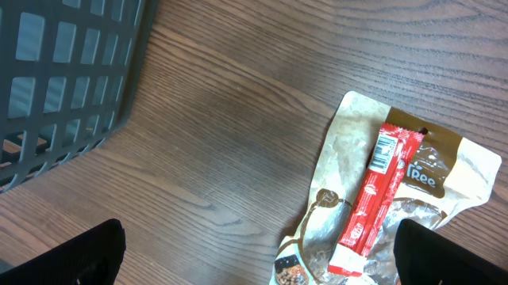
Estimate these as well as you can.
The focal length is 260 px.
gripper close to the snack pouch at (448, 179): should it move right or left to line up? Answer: right
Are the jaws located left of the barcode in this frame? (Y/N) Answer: Y
